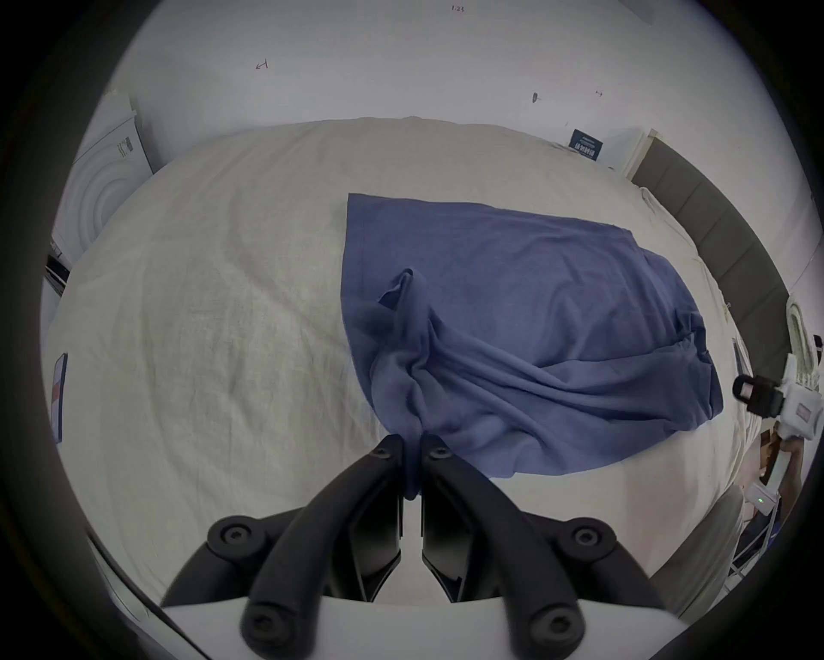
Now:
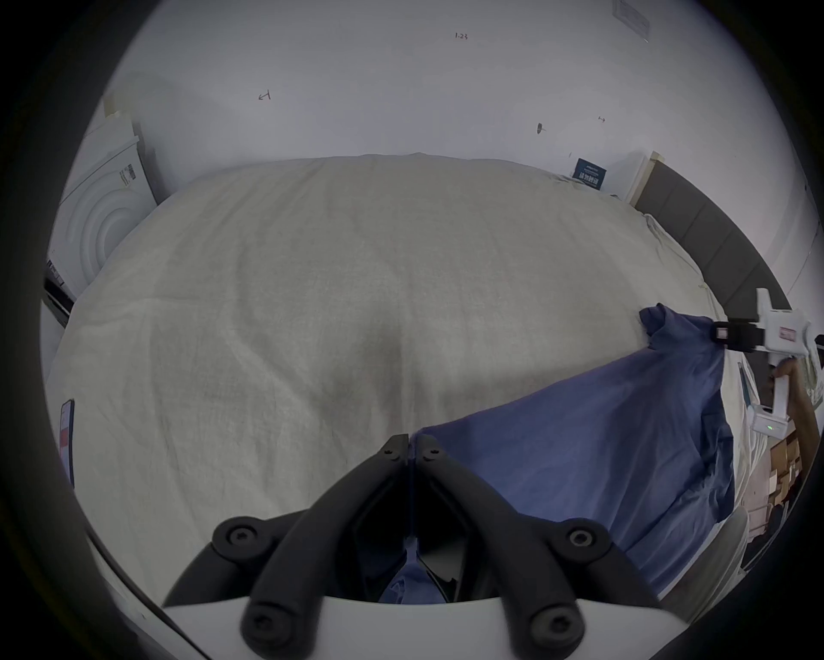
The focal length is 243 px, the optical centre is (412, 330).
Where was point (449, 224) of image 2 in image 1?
[434, 169]
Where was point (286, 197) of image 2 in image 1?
[281, 151]
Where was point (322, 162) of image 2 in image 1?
[317, 124]
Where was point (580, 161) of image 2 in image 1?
[576, 132]
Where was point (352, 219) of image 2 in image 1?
[341, 165]
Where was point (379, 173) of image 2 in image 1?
[371, 131]
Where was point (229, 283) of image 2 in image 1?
[222, 220]
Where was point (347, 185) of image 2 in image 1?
[339, 140]
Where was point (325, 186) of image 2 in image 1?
[319, 142]
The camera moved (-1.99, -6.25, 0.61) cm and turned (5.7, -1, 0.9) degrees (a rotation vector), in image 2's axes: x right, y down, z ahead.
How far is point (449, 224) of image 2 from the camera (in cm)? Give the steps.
Same point in image 1: (434, 169)
Lens distortion: too large to triangulate
Depth by eye: about 37.2 cm
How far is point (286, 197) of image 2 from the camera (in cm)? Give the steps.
Same point in image 1: (281, 151)
Lens distortion: too large to triangulate
Depth by eye: about 41.7 cm
